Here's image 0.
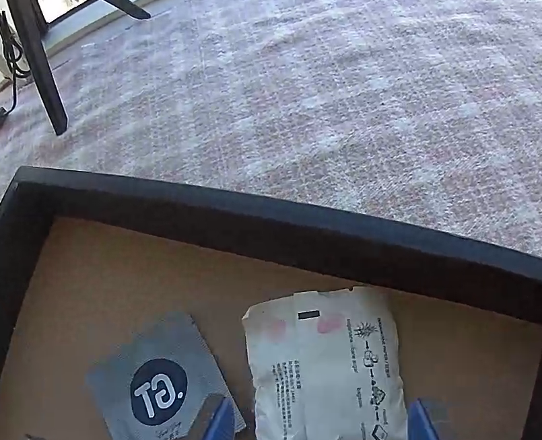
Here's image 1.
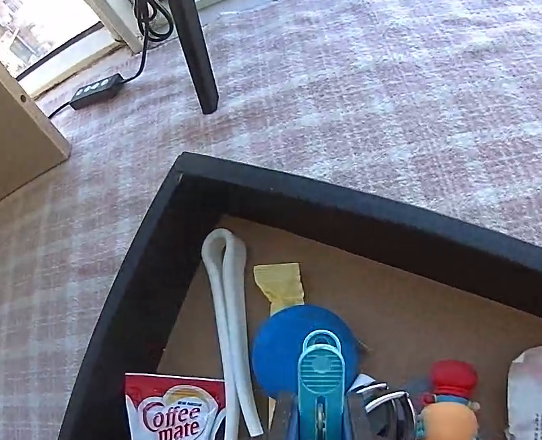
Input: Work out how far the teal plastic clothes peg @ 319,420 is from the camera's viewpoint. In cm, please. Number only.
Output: 10.3
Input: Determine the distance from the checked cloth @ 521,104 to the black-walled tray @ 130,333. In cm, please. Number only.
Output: 25.2
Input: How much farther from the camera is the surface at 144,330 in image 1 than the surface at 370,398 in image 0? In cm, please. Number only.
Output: 5.4
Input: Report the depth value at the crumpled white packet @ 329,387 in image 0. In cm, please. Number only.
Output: 15.2
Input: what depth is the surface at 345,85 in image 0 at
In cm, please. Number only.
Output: 25.0
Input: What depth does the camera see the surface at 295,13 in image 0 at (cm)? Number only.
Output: 29.9
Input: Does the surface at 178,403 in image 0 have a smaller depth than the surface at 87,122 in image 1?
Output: Yep.
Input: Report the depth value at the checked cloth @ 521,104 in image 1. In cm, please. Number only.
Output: 20.8
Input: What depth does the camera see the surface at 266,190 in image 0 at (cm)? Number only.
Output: 22.7
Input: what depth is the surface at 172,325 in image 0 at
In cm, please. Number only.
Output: 19.7
